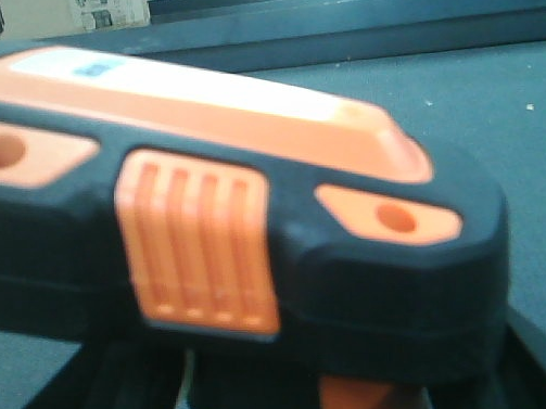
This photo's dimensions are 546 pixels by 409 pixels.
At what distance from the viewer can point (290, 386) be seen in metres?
0.09

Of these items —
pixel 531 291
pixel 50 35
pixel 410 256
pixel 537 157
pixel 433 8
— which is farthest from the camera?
pixel 50 35

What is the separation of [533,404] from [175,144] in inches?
2.53

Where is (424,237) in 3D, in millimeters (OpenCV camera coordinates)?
(19, 4, 68)

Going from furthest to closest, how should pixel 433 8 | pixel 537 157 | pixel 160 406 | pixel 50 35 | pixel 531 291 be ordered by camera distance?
pixel 50 35 → pixel 433 8 → pixel 537 157 → pixel 531 291 → pixel 160 406

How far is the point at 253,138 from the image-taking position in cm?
8.1

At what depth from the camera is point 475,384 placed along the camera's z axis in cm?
8.5

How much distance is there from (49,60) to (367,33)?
2.117 ft

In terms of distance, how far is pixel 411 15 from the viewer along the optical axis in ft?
2.17

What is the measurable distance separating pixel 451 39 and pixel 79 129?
0.67 m

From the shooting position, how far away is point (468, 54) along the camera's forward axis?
0.66 metres

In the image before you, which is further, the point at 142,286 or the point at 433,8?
the point at 433,8

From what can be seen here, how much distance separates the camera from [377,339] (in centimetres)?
7.1

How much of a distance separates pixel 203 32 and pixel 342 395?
69.9 cm

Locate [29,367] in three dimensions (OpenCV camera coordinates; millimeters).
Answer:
(-135, 90, 315)

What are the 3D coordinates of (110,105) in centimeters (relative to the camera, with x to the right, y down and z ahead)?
(-2.5, -1.5, 8.3)

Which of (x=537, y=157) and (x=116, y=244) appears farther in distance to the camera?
(x=537, y=157)

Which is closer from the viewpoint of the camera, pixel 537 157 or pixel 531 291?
pixel 531 291

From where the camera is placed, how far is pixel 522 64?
1.973ft

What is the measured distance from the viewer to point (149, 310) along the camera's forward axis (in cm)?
7.8

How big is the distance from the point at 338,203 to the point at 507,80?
1.855ft

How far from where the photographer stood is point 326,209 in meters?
0.07
